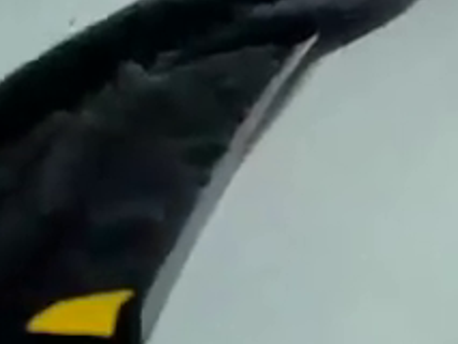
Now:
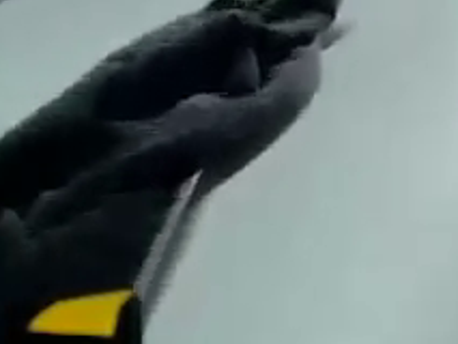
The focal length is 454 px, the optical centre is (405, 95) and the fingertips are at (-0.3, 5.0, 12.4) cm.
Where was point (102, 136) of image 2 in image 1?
[225, 12]
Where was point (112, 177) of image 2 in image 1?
[235, 38]
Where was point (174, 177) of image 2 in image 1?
[292, 38]
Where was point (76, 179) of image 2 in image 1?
[196, 42]
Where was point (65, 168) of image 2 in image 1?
[189, 35]
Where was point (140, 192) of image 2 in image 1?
[263, 46]
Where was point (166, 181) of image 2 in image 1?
[285, 41]
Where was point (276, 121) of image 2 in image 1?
[386, 9]
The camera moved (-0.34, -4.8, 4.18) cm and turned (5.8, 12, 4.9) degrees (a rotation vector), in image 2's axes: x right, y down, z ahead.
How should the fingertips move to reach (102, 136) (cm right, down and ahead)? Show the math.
Match in image 1: (225, 12)
Lens distortion: too large to triangulate
Depth by eye ≈ 26.8 cm
Right of the camera ≈ -21.5 cm
Down from the camera ≈ 2.9 cm
Offset = (right, down, depth) − fingertips = (-21.5, 2.9, 26.8) − (-0.3, 5.0, 12.4) = (-21.2, -2.1, 14.4) cm
Would closing now pinch that exact spot? no
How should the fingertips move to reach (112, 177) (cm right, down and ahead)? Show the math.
Match in image 1: (235, 38)
Lens distortion: too large to triangulate
Depth by eye ≈ 22.7 cm
Right of the camera ≈ -17.5 cm
Down from the camera ≈ 4.9 cm
Offset = (right, down, depth) − fingertips = (-17.5, 4.9, 22.7) − (-0.3, 5.0, 12.4) = (-17.2, -0.1, 10.3) cm
Would closing now pinch that exact spot? no
